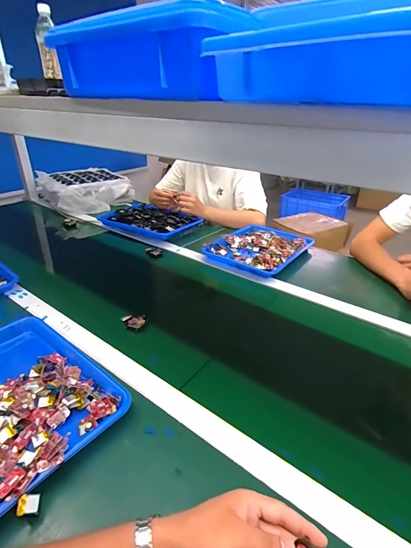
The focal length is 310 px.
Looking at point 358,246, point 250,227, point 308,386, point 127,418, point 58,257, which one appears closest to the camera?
point 127,418

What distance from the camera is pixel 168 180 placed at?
1.363 meters

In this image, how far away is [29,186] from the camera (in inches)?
52.70

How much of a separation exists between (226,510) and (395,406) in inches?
39.08

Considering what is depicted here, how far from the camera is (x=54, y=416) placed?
445mm

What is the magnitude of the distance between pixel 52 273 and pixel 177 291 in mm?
699

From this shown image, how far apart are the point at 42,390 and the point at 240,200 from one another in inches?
36.34

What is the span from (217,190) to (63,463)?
1053 millimetres

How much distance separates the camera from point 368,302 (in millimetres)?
827

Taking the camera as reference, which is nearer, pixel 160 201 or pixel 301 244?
pixel 301 244

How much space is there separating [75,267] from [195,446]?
135.3 cm

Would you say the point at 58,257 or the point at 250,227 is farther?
the point at 58,257

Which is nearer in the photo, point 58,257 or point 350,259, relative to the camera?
point 350,259

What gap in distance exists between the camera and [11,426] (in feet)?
1.378

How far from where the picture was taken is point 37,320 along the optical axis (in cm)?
62.8

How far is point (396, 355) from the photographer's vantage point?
3.327 ft

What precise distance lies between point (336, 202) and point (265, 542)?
2.730 meters

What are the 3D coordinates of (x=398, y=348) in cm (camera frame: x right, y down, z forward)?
(62.3, 24.2, 101.4)

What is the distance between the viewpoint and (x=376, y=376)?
1081 mm

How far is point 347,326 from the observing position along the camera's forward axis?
1139 millimetres

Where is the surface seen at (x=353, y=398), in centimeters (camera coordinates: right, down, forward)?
(52.6, 44.3, 111.9)

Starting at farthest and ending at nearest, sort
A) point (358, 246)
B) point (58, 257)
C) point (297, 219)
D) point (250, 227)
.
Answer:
point (297, 219) → point (58, 257) → point (250, 227) → point (358, 246)

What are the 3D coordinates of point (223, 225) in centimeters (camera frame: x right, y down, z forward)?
(6.7, -18.0, 116.1)
